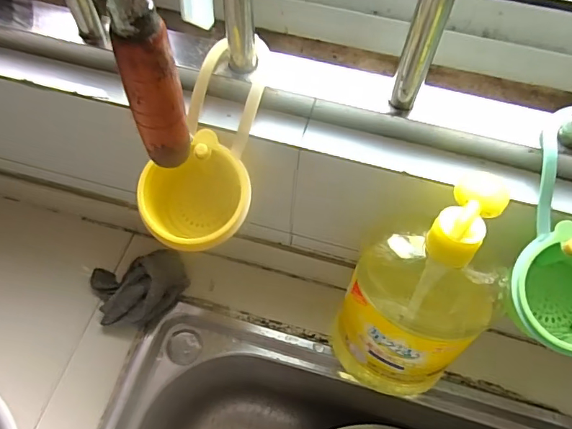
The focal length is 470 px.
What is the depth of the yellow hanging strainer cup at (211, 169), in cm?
38.1
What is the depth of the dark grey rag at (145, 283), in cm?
52.1
